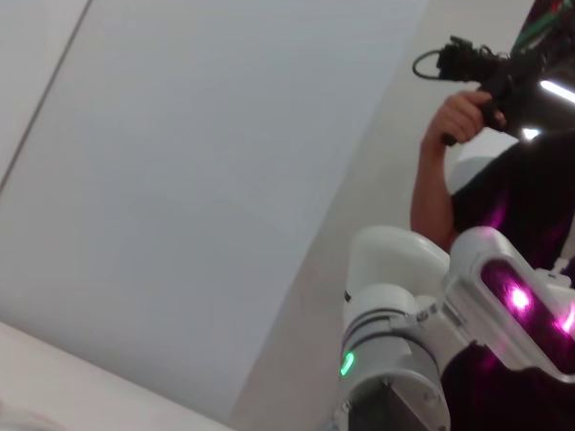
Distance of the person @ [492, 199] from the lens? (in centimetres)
95.8 centimeters
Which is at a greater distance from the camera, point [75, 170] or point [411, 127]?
point [411, 127]
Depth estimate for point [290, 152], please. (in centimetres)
75.4 centimeters
